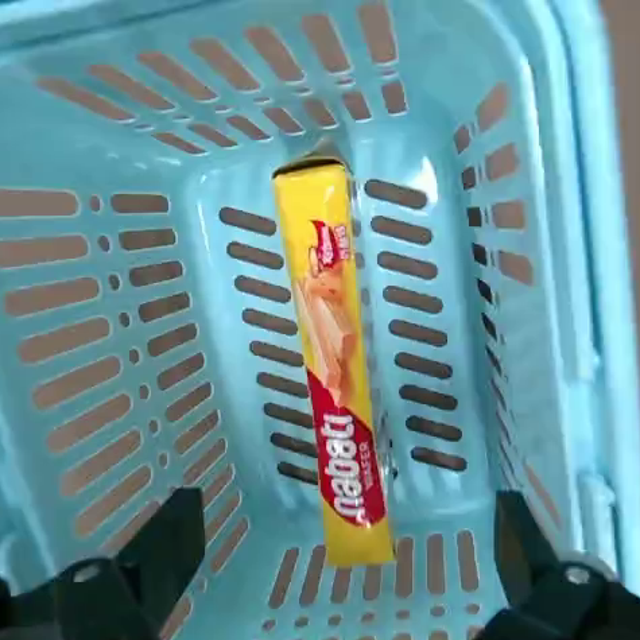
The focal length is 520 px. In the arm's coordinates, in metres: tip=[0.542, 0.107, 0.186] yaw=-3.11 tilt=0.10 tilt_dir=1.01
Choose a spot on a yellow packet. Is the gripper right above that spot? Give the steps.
Yellow packet: at (336, 418)
Spot straight below the gripper: (375, 396)
Offset right in the image: about -0.018 m
Offset up in the image: about -0.008 m
Image right, in the arm's axes = (cos(yaw), sin(yaw)) = (cos(-3.11), sin(-3.11)) = (-1.000, -0.032)
Image up, in the arm's axes = (-sin(yaw), cos(yaw)) = (0.032, -1.000)
Move = offset right * image right + offset up * image up = -0.018 * (-1.000, -0.032) + (-0.008) * (0.032, -1.000) = (0.018, 0.009) m
New position = tip + move = (0.542, 0.107) + (0.018, 0.009) = (0.560, 0.116) m
Distance to move = sqrt(0.018^2 + 0.009^2) = 0.02012 m
Lined up (within 0.02 m)? 0.02012 >= 0.02, so no
